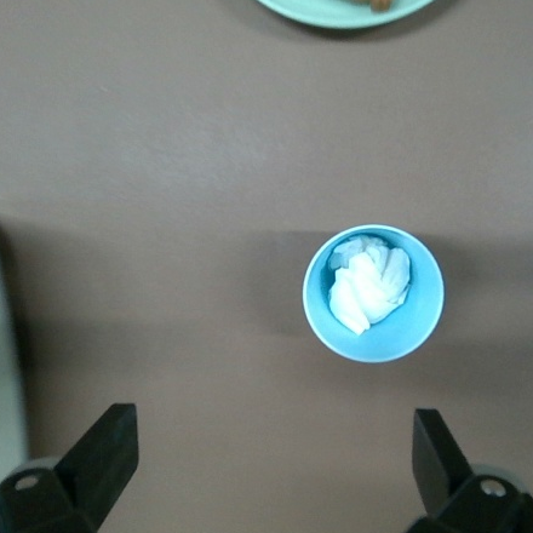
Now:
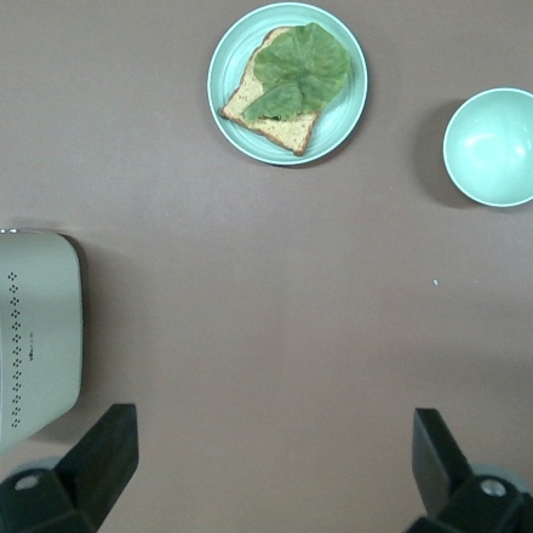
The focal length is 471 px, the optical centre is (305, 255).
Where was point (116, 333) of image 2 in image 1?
[79, 371]
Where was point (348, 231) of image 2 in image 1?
[481, 151]
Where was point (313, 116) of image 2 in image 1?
out of view
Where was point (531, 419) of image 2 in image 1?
out of view
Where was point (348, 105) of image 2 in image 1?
out of view
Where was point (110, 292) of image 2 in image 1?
[60, 301]
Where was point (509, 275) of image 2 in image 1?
out of view
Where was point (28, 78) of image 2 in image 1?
out of view
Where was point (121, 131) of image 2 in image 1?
[43, 5]
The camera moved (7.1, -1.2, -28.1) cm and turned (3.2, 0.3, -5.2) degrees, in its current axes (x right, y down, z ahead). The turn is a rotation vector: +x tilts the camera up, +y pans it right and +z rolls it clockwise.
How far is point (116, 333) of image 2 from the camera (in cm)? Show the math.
In image 1: (79, 371)
Lens distortion: small
Without the rotation = (79, 371) rotated by (-3.2, -0.3, 5.2) degrees = (62, 378)
Parallax in x = 62 - 116 = -54 px
Pixels from centre = 62 - 305 = -243 px
Depth = (focal length * move right - pixels from centre * move ahead) / parallax = (471 * 7.1 - (-243) * (-28.1)) / (-54) = (3344.1 - 6828.3) / (-54) = -3484.2 / (-54) = 64.5 cm
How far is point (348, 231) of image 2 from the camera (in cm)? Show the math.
In image 1: (481, 151)
Lens distortion: small
Without the rotation = (481, 151) rotated by (-3.2, -0.3, 5.2) degrees = (484, 194)
Parallax in x = 484 - 348 = 136 px
Pixels from centre = 484 - 305 = 179 px
Depth = (focal length * move right - pixels from centre * move ahead) / parallax = (471 * 7.1 - 179 * (-28.1)) / 136 = (3344.1 - (-5029.9)) / 136 = 8374 / 136 = 61.6 cm
